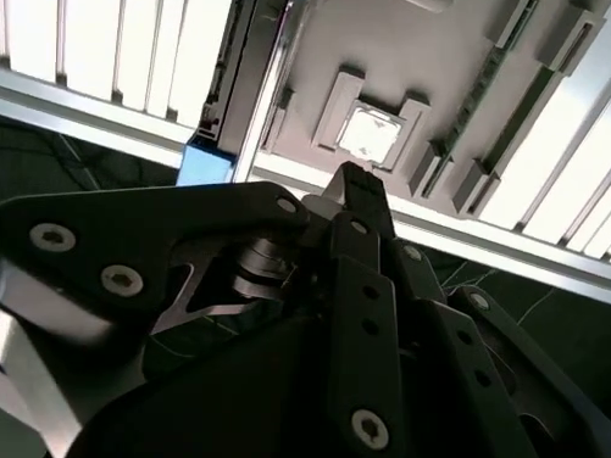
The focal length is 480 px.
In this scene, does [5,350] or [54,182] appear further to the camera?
[54,182]

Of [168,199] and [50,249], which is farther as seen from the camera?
[168,199]

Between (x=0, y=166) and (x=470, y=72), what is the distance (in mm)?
1406

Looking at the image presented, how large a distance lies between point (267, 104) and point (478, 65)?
7.23 inches

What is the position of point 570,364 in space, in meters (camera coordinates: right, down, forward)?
(0.878, 0.451, 1.560)

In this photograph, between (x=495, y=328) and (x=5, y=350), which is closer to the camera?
(x=5, y=350)

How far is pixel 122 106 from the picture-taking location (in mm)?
351

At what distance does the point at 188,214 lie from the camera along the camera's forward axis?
0.094 metres

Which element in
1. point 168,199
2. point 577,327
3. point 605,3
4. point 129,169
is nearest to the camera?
point 168,199

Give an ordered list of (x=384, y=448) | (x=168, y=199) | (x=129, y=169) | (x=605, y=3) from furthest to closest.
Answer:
(x=129, y=169)
(x=605, y=3)
(x=168, y=199)
(x=384, y=448)

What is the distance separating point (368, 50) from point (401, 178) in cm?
9.2

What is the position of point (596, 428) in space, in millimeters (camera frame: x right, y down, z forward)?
(57, 39, 92)

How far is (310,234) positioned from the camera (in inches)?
4.64

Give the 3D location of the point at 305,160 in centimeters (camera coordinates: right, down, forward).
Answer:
(0.0, -5.0, 35.2)

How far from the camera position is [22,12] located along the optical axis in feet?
1.050

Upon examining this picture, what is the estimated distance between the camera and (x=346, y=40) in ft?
0.999

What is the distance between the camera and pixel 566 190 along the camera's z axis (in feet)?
1.168

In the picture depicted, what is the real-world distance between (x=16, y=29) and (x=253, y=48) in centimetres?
24.5

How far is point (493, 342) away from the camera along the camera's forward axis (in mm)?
112

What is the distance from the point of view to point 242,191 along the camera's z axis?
110mm

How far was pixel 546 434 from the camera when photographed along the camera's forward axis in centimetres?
9.6

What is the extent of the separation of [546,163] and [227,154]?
0.258 meters

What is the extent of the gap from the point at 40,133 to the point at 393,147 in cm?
123.7
